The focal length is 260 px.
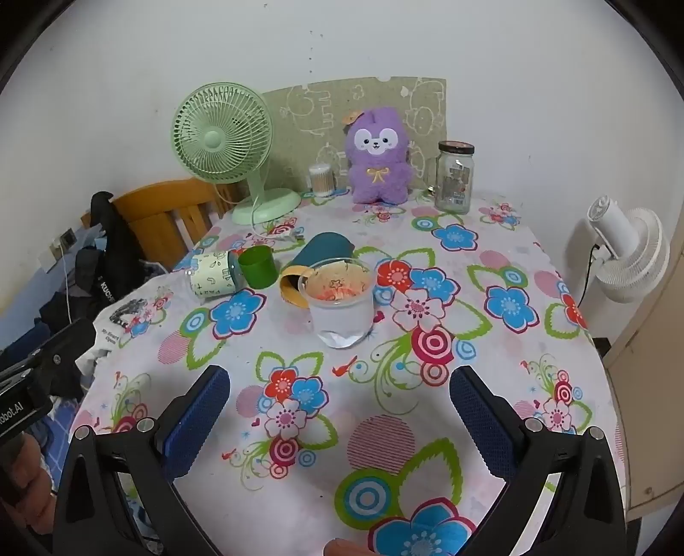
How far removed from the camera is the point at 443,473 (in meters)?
0.168

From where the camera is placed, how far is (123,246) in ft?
2.384

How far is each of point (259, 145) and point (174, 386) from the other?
0.423 meters

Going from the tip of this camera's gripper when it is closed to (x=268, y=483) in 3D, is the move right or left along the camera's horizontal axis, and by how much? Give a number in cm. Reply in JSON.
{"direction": "left", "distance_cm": 6.3}

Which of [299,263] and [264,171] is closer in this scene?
[299,263]

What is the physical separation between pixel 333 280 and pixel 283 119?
49.1 centimetres

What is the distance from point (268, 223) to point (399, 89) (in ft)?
1.395

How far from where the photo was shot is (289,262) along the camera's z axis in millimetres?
412

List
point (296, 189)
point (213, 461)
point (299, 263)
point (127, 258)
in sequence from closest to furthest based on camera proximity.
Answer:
point (213, 461) < point (299, 263) < point (296, 189) < point (127, 258)

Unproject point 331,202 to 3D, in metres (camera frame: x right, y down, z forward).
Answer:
(-0.020, -0.208, 0.577)

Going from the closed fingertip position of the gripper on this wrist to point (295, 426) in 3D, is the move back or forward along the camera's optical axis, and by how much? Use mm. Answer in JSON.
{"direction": "forward", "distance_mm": 90}

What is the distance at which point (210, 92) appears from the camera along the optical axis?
330mm

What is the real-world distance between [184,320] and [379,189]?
43.8 cm

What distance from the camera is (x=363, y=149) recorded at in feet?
1.588

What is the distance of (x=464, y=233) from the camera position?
422 mm

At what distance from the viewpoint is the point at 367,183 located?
510 millimetres

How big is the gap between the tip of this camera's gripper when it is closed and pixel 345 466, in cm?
12.3

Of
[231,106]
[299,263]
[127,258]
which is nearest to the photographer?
[299,263]

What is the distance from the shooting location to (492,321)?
276 mm

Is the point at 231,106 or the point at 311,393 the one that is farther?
the point at 231,106

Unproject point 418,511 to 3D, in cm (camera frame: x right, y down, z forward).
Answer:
(6.2, 17.1, 14.7)

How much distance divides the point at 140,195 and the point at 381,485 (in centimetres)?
101.1

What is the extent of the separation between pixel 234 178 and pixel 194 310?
0.928 ft

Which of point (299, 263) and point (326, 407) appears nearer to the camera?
point (326, 407)

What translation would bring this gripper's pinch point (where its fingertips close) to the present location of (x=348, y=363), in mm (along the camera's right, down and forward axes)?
(7, 36, 136)

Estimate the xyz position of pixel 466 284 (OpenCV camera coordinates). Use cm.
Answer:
(17.1, -1.2, 32.8)

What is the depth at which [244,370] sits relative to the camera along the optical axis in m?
0.271
